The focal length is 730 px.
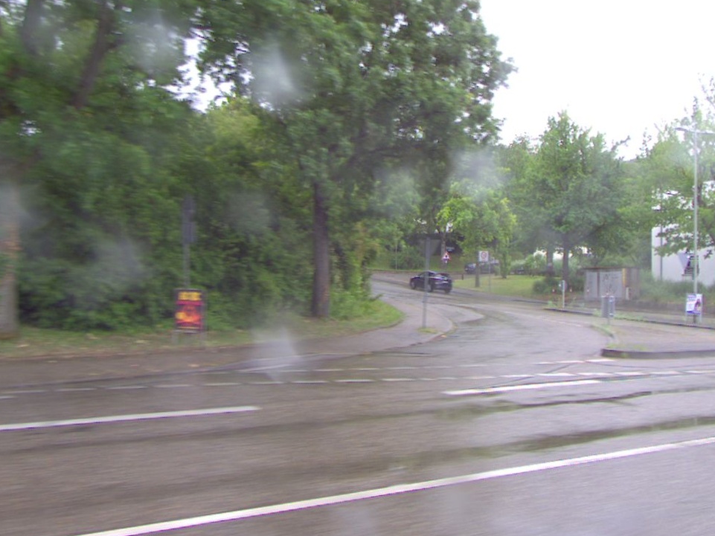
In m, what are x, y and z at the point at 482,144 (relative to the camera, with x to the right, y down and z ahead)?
(3.79, -3.64, 22.84)

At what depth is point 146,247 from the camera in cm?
1835

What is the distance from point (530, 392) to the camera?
10.0 metres

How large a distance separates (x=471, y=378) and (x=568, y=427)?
11.7ft

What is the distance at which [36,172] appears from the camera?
1679 cm

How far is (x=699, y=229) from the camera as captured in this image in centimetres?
4750

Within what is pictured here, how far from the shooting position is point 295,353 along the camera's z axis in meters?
15.2

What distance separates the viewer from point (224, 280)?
70.8 ft

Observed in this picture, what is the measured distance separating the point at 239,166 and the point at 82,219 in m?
8.39

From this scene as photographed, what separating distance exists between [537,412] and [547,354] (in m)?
6.92

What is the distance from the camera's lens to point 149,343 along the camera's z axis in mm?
15071

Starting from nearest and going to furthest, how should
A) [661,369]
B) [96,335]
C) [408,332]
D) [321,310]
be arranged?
[661,369] → [96,335] → [408,332] → [321,310]

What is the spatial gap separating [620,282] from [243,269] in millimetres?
35437

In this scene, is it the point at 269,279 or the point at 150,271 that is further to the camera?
the point at 269,279

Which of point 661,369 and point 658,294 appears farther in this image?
point 658,294

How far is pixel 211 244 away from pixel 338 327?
4.41 meters

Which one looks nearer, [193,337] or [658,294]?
[193,337]

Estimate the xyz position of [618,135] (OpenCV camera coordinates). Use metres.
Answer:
(18.45, -9.05, 53.63)

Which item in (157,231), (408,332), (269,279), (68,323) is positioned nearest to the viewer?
(68,323)

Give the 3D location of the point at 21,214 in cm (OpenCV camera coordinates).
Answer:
(-815, -125, 1723)

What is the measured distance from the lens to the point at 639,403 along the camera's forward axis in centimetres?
935

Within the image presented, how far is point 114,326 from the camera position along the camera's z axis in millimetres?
17253

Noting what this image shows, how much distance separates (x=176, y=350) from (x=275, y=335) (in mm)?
3718
